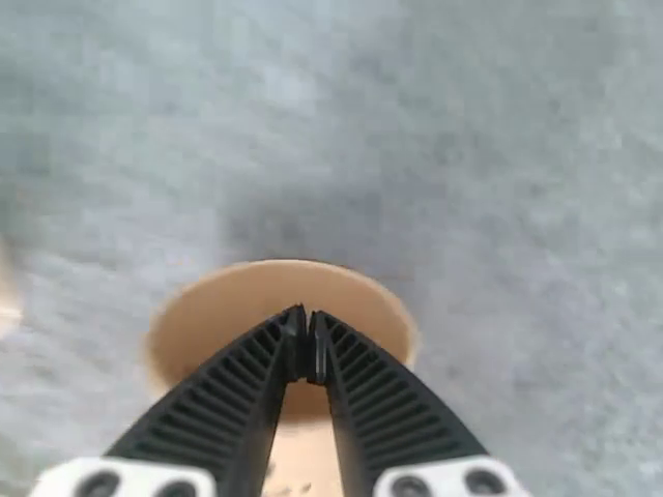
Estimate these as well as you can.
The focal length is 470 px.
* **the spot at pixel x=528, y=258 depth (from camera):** 6 in.
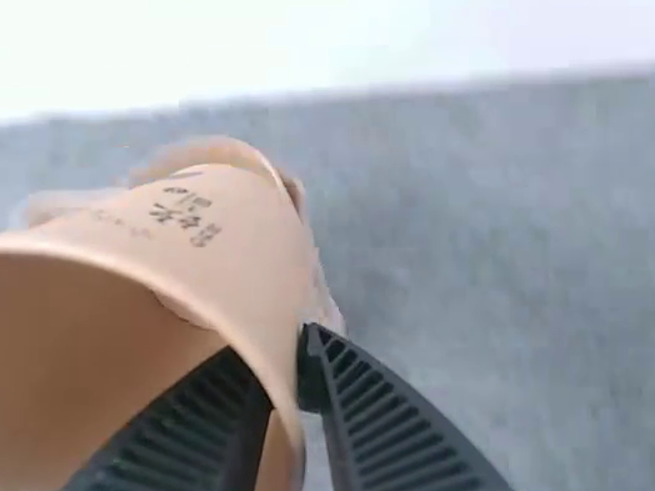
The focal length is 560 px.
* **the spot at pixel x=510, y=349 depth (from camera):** 15 in.
